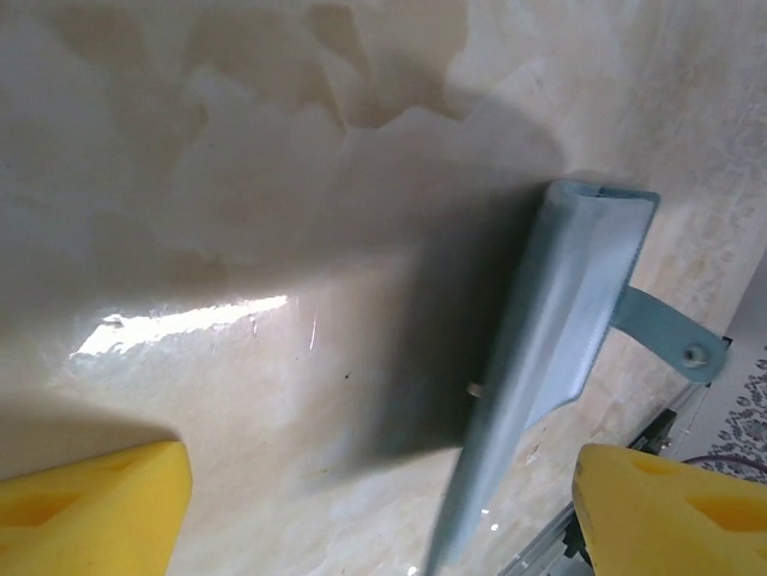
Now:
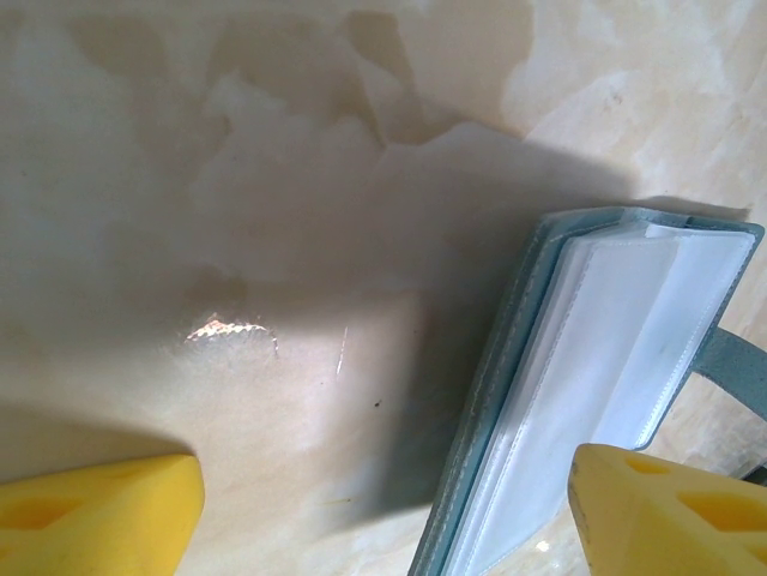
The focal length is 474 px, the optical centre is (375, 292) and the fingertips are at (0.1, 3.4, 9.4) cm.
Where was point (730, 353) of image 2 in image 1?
[641, 308]
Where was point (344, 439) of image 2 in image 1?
[319, 412]
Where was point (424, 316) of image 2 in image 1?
[387, 290]
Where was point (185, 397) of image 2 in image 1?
[170, 383]
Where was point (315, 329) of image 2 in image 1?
[290, 307]
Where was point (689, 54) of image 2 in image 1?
[594, 43]
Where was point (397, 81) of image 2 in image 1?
[354, 69]
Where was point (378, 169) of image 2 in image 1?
[340, 152]
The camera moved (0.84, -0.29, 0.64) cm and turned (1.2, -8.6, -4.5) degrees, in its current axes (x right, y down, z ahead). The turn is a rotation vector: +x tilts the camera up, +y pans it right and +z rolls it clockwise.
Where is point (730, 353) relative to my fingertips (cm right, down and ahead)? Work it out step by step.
Same point in image 1: (641, 308)
Lens distortion: small, but the shift is too small to rely on once the turn is undone
Estimated depth ≈ 18.3 cm
Right of the camera ≈ 13.9 cm
Down from the camera ≈ 2.4 cm
Offset = (right, down, depth) − fingertips = (13.9, 2.4, 18.3) − (0.1, 3.4, 9.4) = (13.8, -1.0, 8.9) cm
Would closing now pinch that exact spot? no
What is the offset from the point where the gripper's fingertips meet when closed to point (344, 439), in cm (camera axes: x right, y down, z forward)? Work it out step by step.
Same point in image 1: (319, 412)
Lens distortion: small
Without the rotation = (319, 412) rotated by (-1.2, 8.6, 4.5) degrees = (381, 420)
Disparity in x = 381 − 344 = 37 px
Pixels from centre = 381 − 375 = 6 px
Depth = (focal length × move right − pixels from centre × move ahead) / disparity = (474 × 0.84 − 6 × 0.64) / 37 = (398.16 − 3.84) / 37 = 394.32 / 37 = 10.7 cm
Right of the camera = (x − centre x) × depth / focal length = (344 − 375) × 10.7 / 474 = -0.7 cm
Down from the camera = (y − centre y) × depth / focal length = (439 − 292) × 10.7 / 474 = 3.3 cm
Offset = (right, down, depth) − fingertips = (-0.7, 3.3, 10.7) − (0.1, 3.4, 9.4) = (-0.8, -0.1, 1.3) cm
Would closing now pinch that exact spot? maybe
